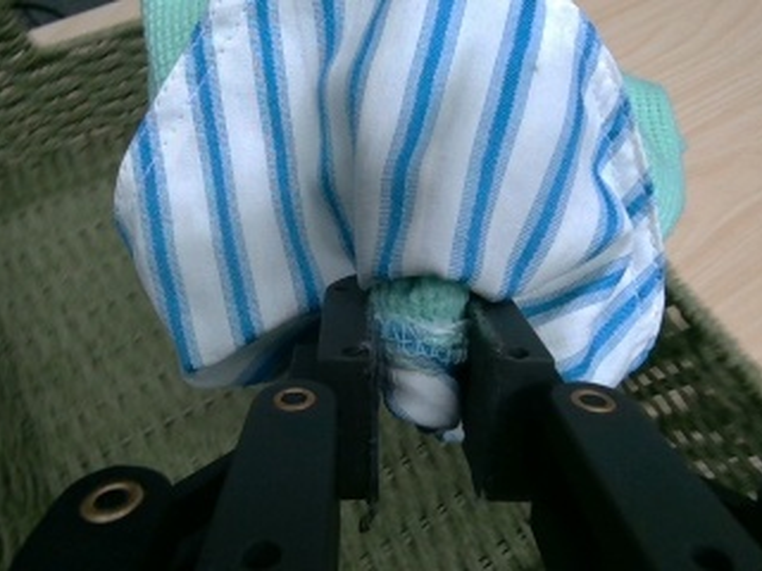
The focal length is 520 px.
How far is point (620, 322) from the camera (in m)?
0.101
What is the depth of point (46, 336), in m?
0.275
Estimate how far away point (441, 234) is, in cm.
8.7
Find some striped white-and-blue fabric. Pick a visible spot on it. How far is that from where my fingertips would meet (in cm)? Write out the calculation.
Where the fingertips would meet: at (410, 320), depth ≈ 11.4 cm
Striped white-and-blue fabric: at (382, 139), depth ≈ 8.5 cm
Forward = object depth - fingertip depth = 8.5 - 11.4 = -2.9 cm
Right of the fingertips ≈ -0.7 cm
Down from the fingertips ≈ -3.2 cm
Straight-line distance = sqrt(forward^2 + right^2 + down^2) = sqrt((-2.9)^2 + (-0.7)^2 + (-3.2)^2) = 4.4 cm
